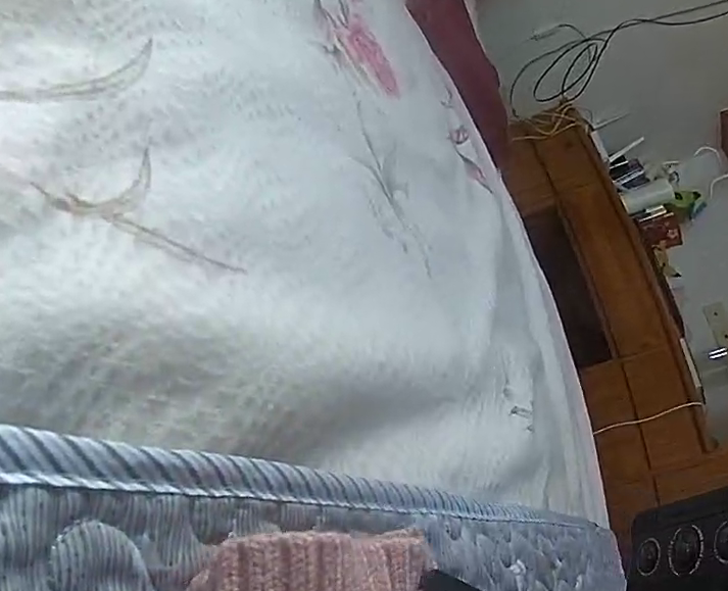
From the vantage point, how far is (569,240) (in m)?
1.935

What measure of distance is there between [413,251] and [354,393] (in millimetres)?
152

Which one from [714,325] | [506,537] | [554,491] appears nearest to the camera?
[506,537]

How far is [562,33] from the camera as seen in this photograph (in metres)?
1.825

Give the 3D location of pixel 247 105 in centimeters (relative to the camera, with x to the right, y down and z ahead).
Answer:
(-4.8, -8.5, 26.5)

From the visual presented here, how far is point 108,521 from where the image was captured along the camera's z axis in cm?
12.6

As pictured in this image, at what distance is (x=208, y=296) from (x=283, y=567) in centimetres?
9.1

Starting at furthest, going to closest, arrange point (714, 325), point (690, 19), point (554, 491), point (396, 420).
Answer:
point (714, 325), point (690, 19), point (554, 491), point (396, 420)

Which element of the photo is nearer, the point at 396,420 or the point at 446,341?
the point at 396,420

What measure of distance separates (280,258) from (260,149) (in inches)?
2.17

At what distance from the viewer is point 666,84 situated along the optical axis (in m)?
2.070

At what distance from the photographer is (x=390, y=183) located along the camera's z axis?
403mm

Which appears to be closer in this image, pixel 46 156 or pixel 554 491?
pixel 46 156

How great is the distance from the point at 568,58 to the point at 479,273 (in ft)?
5.661

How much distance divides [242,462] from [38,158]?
0.104m

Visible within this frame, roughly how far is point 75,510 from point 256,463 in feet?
0.220

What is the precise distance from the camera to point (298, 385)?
21.5cm

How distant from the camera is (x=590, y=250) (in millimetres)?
1887

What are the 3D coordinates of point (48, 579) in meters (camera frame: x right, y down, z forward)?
(-0.064, 0.056, 0.107)

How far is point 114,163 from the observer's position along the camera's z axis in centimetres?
17.5

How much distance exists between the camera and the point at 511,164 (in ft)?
6.944

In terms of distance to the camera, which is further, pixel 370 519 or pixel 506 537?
pixel 506 537

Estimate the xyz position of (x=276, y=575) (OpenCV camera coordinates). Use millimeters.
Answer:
(-18, 60, 125)
